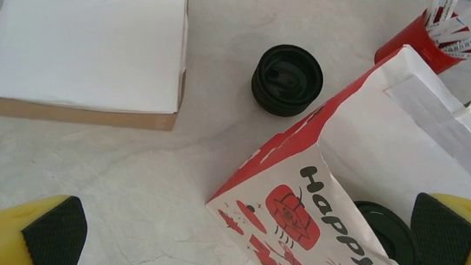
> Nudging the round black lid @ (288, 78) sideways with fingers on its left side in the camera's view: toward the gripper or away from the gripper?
away from the gripper
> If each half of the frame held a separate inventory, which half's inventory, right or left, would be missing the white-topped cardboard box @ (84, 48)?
right
